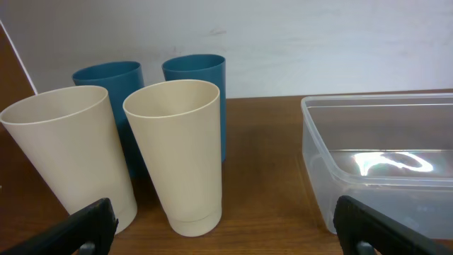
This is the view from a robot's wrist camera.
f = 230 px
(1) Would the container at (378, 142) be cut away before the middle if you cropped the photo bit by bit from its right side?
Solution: Yes.
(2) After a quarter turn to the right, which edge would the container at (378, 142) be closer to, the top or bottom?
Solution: Bottom.
